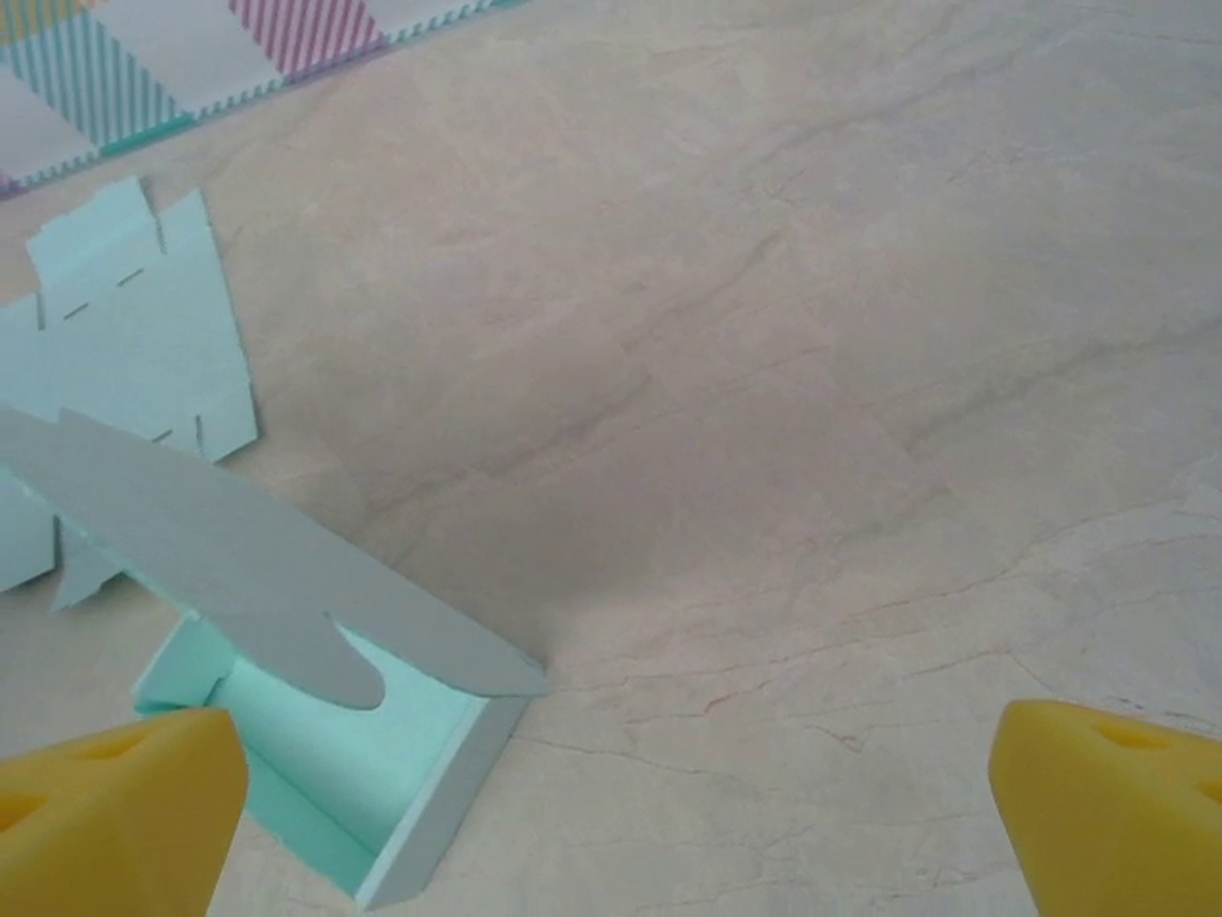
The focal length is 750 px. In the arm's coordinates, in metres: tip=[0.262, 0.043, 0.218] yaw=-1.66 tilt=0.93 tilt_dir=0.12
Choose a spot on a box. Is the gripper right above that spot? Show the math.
Box: at (335, 755)
Going straight down, the gripper lands at: (763, 791)
Offset right in the image ≈ -0.184 m
Offset up in the image ≈ 0.017 m
Image right, in the arm's axes = (cos(yaw), sin(yaw)) = (cos(-1.66), sin(-1.66)) = (-0.089, -0.996)
Image up, in the arm's axes = (-sin(yaw), cos(yaw)) = (0.996, -0.089)
Move = offset right * image right + offset up * image up = -0.184 * (-0.089, -0.996) + 0.017 * (0.996, -0.089) = (0.033, 0.182) m
New position = tip + move = (0.262, 0.043) + (0.033, 0.182) = (0.295, 0.225) m
Distance to move = sqrt(0.033^2 + 0.182^2) = 0.185 m
Lined up (within 0.02 m)? 0.185 >= 0.02, so no
